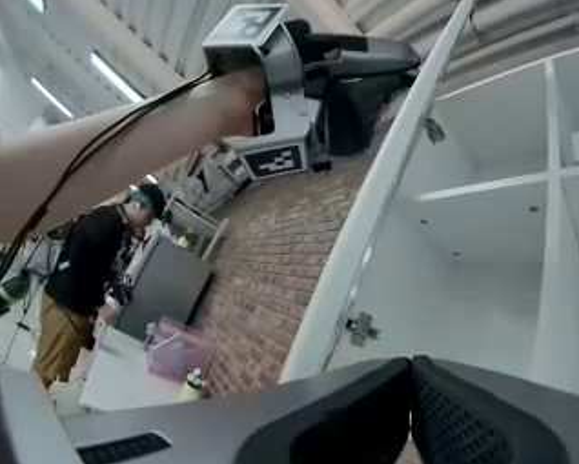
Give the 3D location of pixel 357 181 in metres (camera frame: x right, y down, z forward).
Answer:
(0.343, -0.267, 1.400)

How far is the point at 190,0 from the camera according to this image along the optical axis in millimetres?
2054

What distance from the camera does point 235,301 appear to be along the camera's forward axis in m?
1.90

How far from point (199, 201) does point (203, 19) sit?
8.097 ft

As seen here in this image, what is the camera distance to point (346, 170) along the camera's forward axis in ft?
5.20

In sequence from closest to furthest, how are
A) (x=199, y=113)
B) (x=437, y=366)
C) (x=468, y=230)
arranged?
(x=437, y=366)
(x=199, y=113)
(x=468, y=230)

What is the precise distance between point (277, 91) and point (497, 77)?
0.51 metres

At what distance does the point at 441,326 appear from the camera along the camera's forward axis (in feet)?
1.62

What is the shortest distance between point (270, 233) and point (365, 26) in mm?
1513

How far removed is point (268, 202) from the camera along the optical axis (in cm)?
253.9

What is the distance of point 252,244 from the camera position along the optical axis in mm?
2247

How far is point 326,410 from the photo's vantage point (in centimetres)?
7.4

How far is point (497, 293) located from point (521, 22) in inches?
42.32

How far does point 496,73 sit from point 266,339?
1641 millimetres

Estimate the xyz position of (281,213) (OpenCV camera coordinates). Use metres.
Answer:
(-0.061, -0.131, 2.086)

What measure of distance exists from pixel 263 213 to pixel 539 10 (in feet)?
7.62

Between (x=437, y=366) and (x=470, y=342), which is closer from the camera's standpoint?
(x=437, y=366)

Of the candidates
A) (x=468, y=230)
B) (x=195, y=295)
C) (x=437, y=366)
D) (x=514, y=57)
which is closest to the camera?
(x=437, y=366)

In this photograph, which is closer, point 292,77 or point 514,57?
point 292,77

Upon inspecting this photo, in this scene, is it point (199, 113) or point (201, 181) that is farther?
point (201, 181)

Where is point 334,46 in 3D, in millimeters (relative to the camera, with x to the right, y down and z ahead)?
(27, -164, 217)

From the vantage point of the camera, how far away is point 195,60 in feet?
8.96

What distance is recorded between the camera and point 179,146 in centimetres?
26.2
